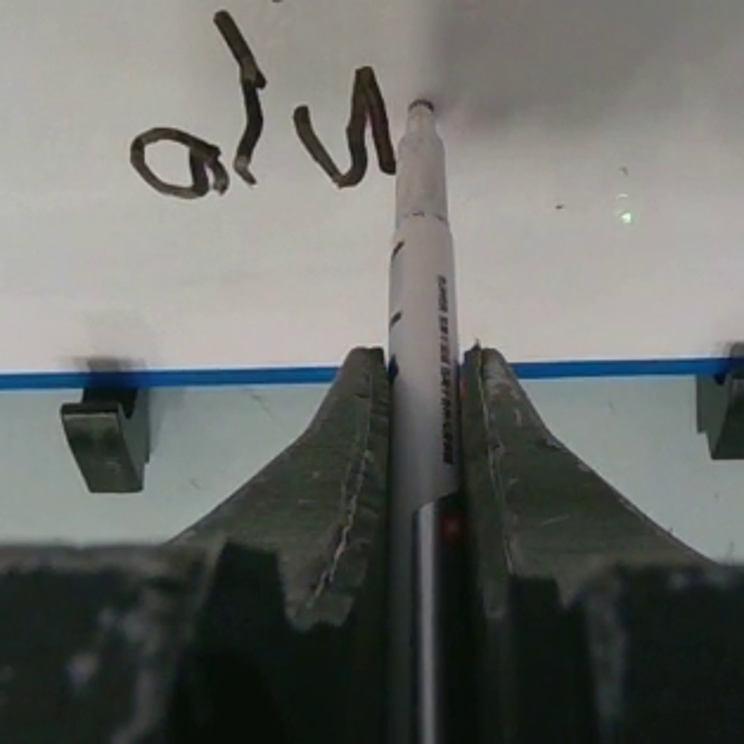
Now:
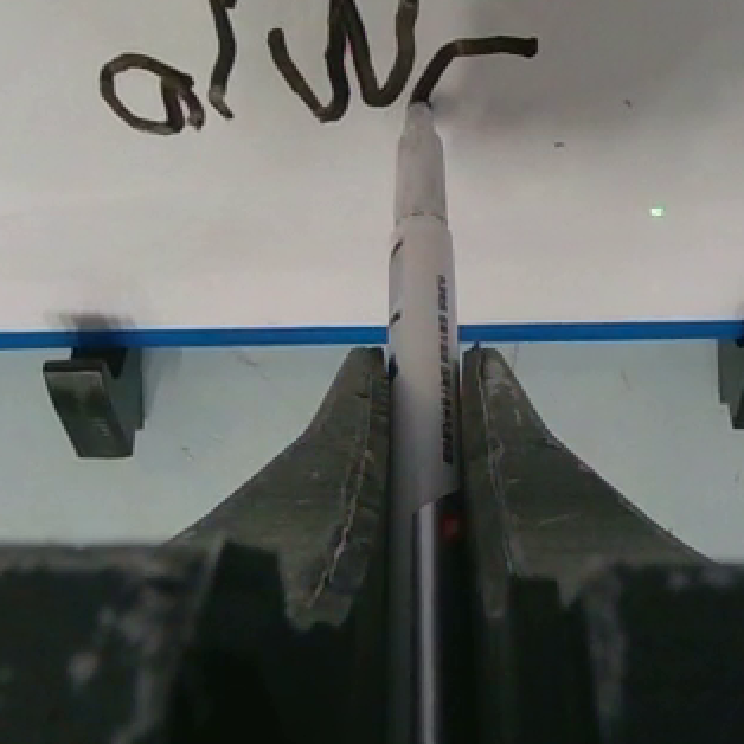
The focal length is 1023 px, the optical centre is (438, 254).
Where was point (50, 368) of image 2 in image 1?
[67, 411]
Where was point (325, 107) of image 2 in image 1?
[344, 174]
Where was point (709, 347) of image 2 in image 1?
[689, 383]
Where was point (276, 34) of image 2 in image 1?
[301, 111]
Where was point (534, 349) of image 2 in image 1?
[525, 381]
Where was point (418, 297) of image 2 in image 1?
moved
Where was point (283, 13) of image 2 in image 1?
[309, 92]
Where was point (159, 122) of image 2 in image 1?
[185, 187]
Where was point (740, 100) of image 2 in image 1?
[728, 167]
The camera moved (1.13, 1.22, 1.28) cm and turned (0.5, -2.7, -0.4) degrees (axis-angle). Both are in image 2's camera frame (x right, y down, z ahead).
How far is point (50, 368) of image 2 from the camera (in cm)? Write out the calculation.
Match in image 1: (67, 411)
Lens distortion: small
Corrected for the turn = (67, 411) rotated by (-0.5, 2.7, 0.4) degrees = (119, 415)
Disparity in x = 119 - 50 = 69 px
Pixels from centre = 119 - 438 = -319 px
Depth = (focal length · move right - pixels from centre · move ahead) / disparity = (1023 · 1.13 - (-319) · 1.28) / 69 = (1155.99 - (-408.32)) / 69 = 1564.31 / 69 = 22.7 cm
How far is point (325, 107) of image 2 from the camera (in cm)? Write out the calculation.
Match in image 1: (344, 174)
Lens distortion: small
Corrected for the turn = (344, 174) rotated by (-0.5, 2.7, 0.4) degrees = (393, 183)
Disparity in y = 183 - 107 = 76 px
Pixels from centre = 183 - 254 = -71 px
Depth = (focal length · move down - pixels from centre · move ahead) / disparity = (1023 · 1.22 - (-71) · 1.28) / 76 = (1248.06 - (-90.88)) / 76 = 1338.94 / 76 = 17.6 cm
